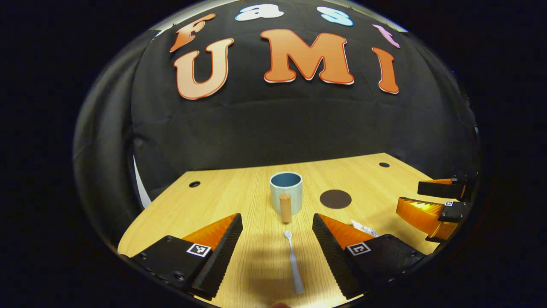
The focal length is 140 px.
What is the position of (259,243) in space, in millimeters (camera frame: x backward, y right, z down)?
(-226, -27, 200)

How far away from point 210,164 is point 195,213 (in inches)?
11.72

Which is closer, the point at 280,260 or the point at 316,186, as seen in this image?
the point at 280,260

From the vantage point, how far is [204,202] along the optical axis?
36.5 centimetres

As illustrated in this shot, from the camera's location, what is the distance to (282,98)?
46.4 cm

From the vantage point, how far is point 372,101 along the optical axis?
45.8 cm

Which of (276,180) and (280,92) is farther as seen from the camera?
(280,92)

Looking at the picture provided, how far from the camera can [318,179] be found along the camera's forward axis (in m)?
0.437

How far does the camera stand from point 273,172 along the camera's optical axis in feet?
1.709

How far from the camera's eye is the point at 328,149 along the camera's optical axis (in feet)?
1.816

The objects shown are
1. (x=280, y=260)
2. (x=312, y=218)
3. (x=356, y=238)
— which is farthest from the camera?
(x=312, y=218)

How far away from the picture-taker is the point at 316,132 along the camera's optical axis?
0.523 meters

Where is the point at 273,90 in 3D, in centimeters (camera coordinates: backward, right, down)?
(-44.9, 0.3, -27.9)

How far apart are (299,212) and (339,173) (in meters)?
0.241

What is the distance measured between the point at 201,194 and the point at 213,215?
0.135 metres

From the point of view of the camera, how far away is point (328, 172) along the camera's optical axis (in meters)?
0.467

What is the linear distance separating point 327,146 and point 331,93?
0.254m

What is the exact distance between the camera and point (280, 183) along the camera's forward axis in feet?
1.114

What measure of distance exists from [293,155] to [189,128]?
1.554 feet

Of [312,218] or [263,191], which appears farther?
[263,191]

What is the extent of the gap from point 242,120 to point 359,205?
501 mm

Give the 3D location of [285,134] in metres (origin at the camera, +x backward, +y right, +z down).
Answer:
(-0.523, 0.049, -0.098)

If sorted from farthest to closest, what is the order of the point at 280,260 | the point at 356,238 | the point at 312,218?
the point at 312,218, the point at 280,260, the point at 356,238
